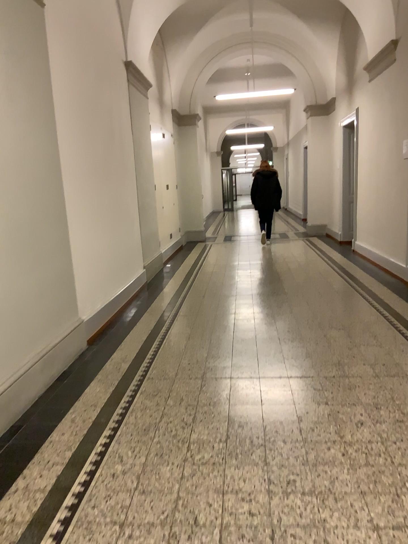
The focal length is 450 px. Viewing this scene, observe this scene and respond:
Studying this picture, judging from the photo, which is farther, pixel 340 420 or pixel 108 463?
pixel 340 420

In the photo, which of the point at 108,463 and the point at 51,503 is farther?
the point at 108,463

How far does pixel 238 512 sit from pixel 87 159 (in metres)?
3.40

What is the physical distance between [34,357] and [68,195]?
1.45 m

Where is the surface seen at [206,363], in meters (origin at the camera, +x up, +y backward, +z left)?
(-0.74, -3.44, -0.02)

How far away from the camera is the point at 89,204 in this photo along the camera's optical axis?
4320 millimetres

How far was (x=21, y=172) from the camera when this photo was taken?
299 cm

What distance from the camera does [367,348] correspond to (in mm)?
3617

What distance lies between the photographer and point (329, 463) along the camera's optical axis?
2168mm

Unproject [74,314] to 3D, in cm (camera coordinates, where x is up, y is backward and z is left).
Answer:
(-41, -385, 109)

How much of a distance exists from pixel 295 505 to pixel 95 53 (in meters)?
4.22

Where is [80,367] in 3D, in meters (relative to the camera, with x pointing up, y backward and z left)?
(-0.78, -3.46, 0.94)

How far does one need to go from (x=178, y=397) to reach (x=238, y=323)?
5.15ft

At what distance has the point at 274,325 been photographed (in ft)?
14.1

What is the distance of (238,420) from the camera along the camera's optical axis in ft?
8.52

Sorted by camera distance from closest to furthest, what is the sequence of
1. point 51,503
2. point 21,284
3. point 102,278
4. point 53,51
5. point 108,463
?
point 51,503 → point 108,463 → point 21,284 → point 53,51 → point 102,278

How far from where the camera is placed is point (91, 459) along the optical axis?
2301 millimetres

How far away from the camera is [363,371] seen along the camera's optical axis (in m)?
3.19

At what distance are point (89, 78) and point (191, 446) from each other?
3.52m

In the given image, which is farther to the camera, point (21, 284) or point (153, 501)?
point (21, 284)

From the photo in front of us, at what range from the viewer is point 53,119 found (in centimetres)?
363

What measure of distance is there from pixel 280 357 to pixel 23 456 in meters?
1.95

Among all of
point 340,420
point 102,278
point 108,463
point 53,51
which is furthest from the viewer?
point 102,278
